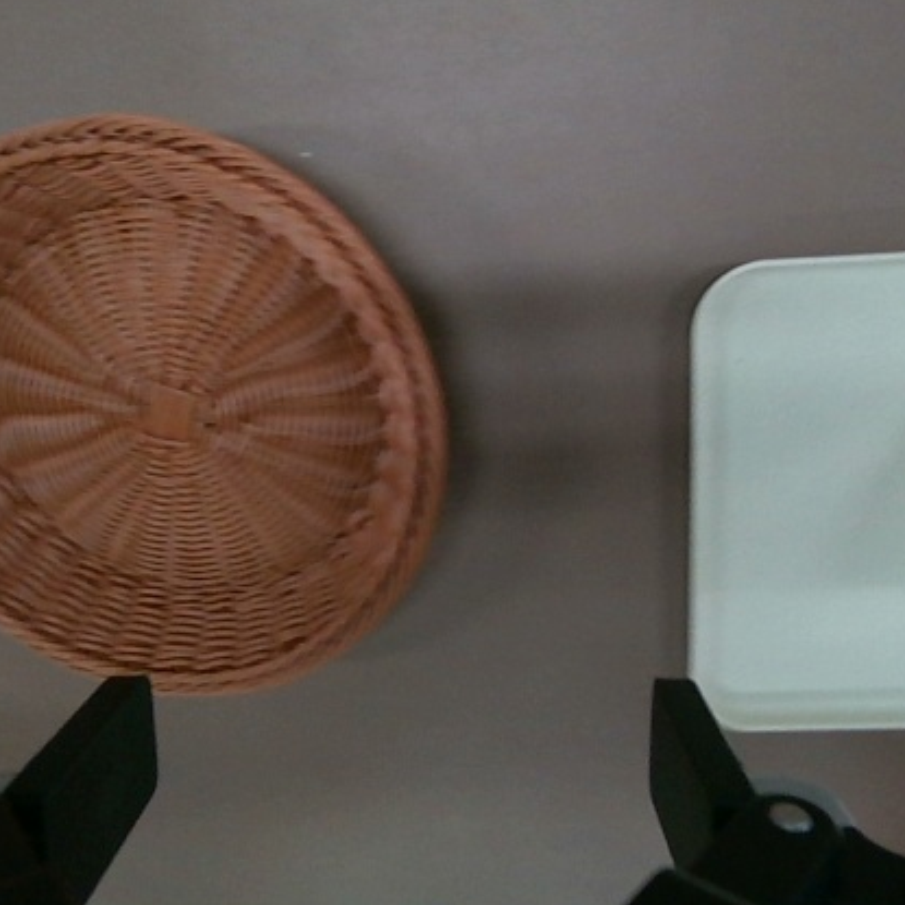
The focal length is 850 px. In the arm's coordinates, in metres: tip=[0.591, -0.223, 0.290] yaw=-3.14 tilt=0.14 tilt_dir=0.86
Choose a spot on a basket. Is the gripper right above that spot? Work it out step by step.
Basket: at (151, 402)
Where the gripper would land: (495, 369)
Gap right in the picture ≈ -0.181 m
Gap up in the picture ≈ -0.017 m
Picture right, in the arm's axes = (cos(yaw), sin(yaw)) = (cos(-3.14), sin(-3.14)) = (-1.000, -0.002)
Picture up, in the arm's axes = (-sin(yaw), cos(yaw)) = (0.002, -1.000)
Move = gap right × picture right + gap up × picture up = -0.181 × (-1.000, -0.002) + (-0.017) × (0.002, -1.000) = (0.181, 0.017) m
Target = tip + move = (0.591, -0.223) + (0.181, 0.017) = (0.772, -0.206) m
Length of the move = √(0.181² + 0.017²) = 0.182 m
Lined up (within 0.02 m)? 0.182 ≥ 0.02, so no
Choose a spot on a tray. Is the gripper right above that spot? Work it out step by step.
Tray: at (816, 537)
Where the gripper would land: (495, 369)
Gap right in the picture ≈ 0.172 m
Gap up in the picture ≈ -0.090 m
Picture right, in the arm's axes = (cos(yaw), sin(yaw)) = (cos(-3.14), sin(-3.14)) = (-1.000, -0.002)
Picture up, in the arm's axes = (-sin(yaw), cos(yaw)) = (0.002, -1.000)
Move = gap right × picture right + gap up × picture up = 0.172 × (-1.000, -0.002) + (-0.090) × (0.002, -1.000) = (-0.172, 0.090) m
Target = tip + move = (0.591, -0.223) + (-0.172, 0.090) = (0.419, -0.133) m
Length of the move = √((-0.172)² + 0.090²) = 0.194 m
Lined up (within 0.02 m)? 0.194 ≥ 0.02, so no
